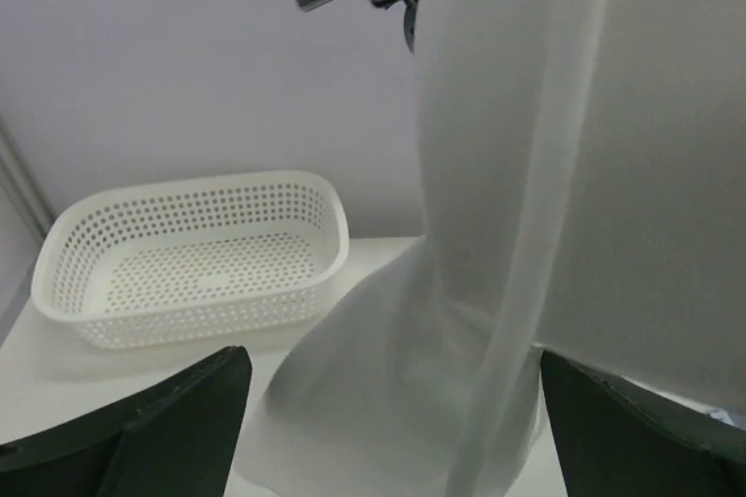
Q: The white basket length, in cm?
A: 35 centimetres
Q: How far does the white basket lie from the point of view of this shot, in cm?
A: 71 centimetres
